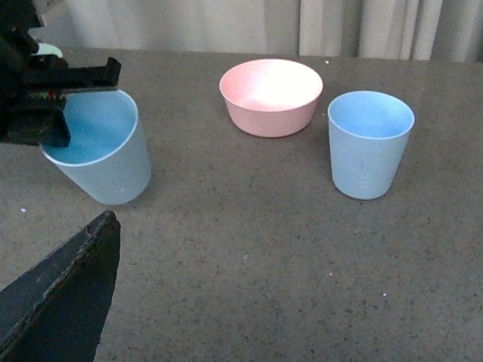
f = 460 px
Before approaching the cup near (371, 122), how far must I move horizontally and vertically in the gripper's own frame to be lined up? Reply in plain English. It's 94mm to the right and 162mm down.
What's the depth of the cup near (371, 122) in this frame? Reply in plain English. The cup near (371, 122) sits 456mm from the camera.
